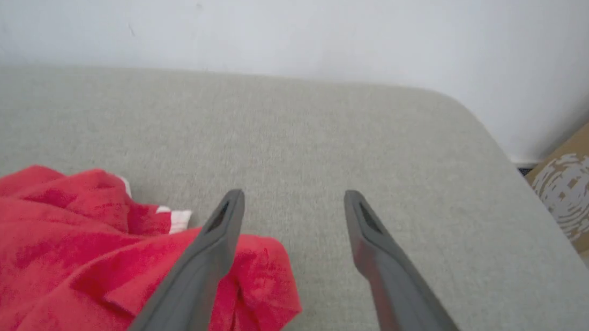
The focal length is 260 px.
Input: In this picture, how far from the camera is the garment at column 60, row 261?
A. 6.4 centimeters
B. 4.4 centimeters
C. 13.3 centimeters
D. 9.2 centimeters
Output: C
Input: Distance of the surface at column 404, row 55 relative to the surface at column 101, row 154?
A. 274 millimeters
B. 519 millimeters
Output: B
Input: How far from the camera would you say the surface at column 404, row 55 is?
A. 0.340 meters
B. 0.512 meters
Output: B
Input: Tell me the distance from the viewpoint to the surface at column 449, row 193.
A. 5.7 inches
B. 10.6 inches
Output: B
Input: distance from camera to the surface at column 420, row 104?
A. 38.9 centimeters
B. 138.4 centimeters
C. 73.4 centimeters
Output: A
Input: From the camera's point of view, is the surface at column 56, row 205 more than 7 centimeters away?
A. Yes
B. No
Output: A
